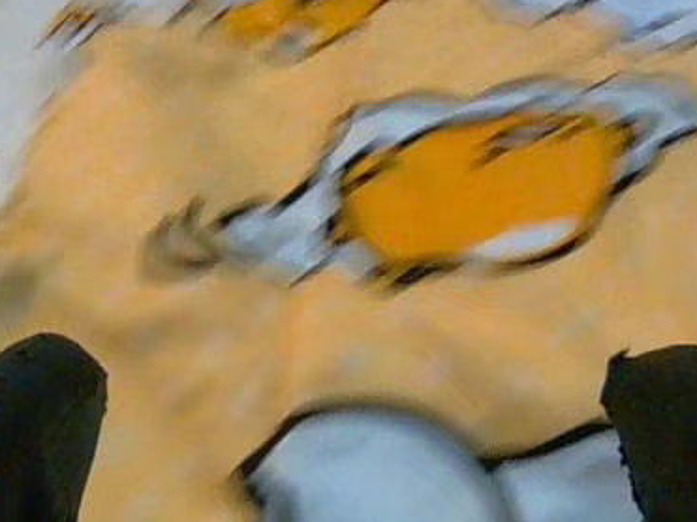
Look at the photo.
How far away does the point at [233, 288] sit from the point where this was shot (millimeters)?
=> That's 307 millimeters.
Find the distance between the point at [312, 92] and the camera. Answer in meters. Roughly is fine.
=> Roughly 0.43 meters from the viewpoint.
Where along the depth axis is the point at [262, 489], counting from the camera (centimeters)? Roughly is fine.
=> It's about 27 centimeters away.
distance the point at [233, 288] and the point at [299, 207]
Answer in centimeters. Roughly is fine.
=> About 7 centimeters apart.
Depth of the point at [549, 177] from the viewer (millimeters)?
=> 358 millimeters or so.
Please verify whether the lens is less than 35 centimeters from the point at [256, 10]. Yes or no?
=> No
